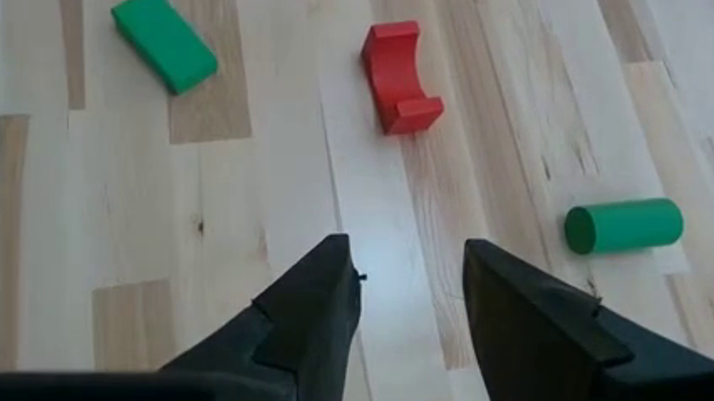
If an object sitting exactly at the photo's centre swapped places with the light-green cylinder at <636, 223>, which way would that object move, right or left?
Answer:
right
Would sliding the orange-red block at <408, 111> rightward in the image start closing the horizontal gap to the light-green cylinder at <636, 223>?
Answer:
yes
